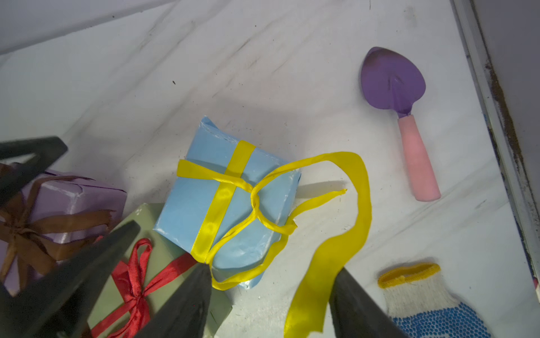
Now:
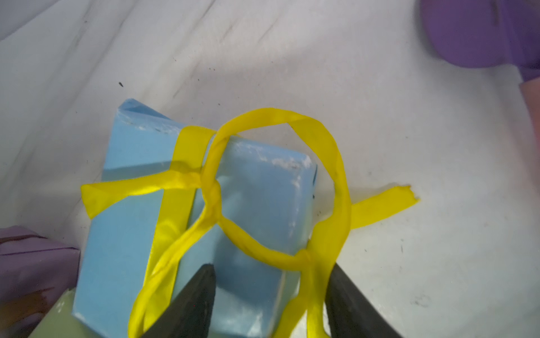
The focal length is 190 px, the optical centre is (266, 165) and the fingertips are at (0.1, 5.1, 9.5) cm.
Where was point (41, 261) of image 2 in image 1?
[108, 192]
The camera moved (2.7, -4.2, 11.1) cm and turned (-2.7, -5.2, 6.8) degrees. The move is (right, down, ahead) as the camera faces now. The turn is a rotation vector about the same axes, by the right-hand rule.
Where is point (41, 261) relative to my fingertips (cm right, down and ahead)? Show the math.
Match in image 1: (108, 192)
Lens distortion: small
Corrected for the turn = (108, 192) rotated by (2.7, 5.2, -6.8) degrees = (140, 198)
Parallax in x = 140 - 41 = 99 px
Pixels from centre = 140 - 266 = -126 px
Depth = (focal length * move right - pixels from centre * move ahead) / parallax = (190 * 2.7 - (-126) * 11.1) / 99 = (513 - (-1398.6)) / 99 = 1911.6 / 99 = 19.3 cm
Right of the camera ~ -23.0 cm
Down from the camera ~ 9.1 cm
From the fingertips = (right, down, depth) - fingertips = (-23.0, 9.1, 19.3) - (0.1, 5.1, 9.5) = (-23.1, 4.0, 9.8) cm
Between the fingers? no
